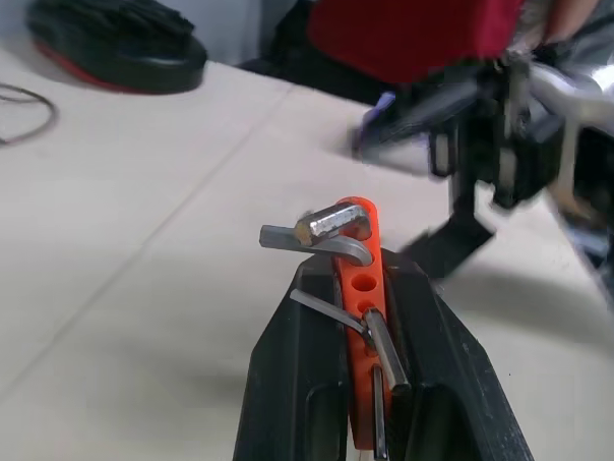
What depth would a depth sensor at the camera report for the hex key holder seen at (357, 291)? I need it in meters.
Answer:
0.071
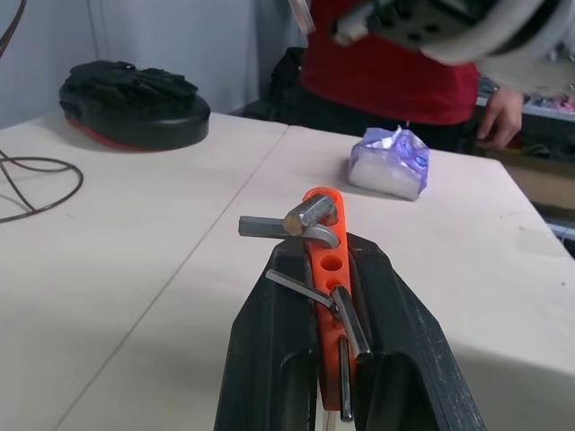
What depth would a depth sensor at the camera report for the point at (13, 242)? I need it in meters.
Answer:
0.307
